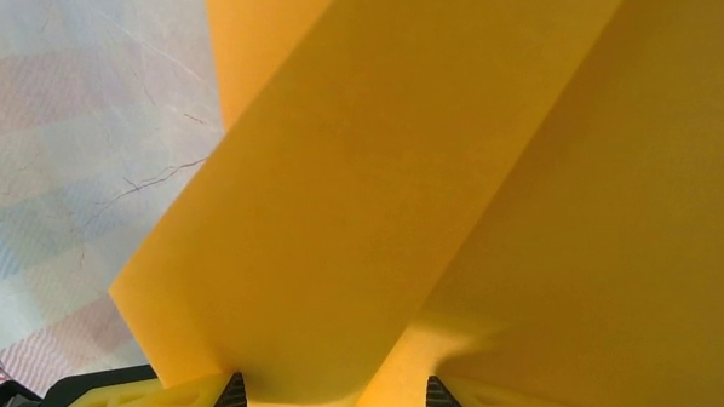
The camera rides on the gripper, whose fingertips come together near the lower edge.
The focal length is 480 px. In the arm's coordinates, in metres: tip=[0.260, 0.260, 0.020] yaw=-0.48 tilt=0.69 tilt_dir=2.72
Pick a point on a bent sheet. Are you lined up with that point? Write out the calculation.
Bent sheet: pixel (434, 143)
Where the gripper would land if lowered vertically: (338, 396)
Offset right in the image ~ 0.011 m
Offset up in the image ~ 0.052 m
Image right, in the arm's axes = (cos(yaw), sin(yaw)) = (cos(-0.48), sin(-0.48)) = (0.887, -0.462)
Image up, in the arm's axes = (-sin(yaw), cos(yaw)) = (0.462, 0.887)
Move = offset right * image right + offset up * image up = 0.011 * (0.887, -0.462) + 0.052 * (0.462, 0.887) = (0.034, 0.041) m
Goal = tip + move = (0.260, 0.260) + (0.034, 0.041) = (0.294, 0.301) m
Length of the move = sqrt(0.034**2 + 0.041**2) = 0.053 m
Lined up (within 0.02 m)? 0.053 >= 0.02, so no
